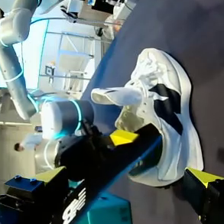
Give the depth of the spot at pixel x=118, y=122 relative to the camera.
11.4 inches
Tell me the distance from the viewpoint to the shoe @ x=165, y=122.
9.6 inches
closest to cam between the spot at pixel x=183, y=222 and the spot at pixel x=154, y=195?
The spot at pixel x=183, y=222
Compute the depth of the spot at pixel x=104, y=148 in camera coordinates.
11.5 inches
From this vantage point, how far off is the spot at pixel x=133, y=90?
10.4 inches
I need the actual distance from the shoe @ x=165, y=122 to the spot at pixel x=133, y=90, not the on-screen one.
2.9 inches
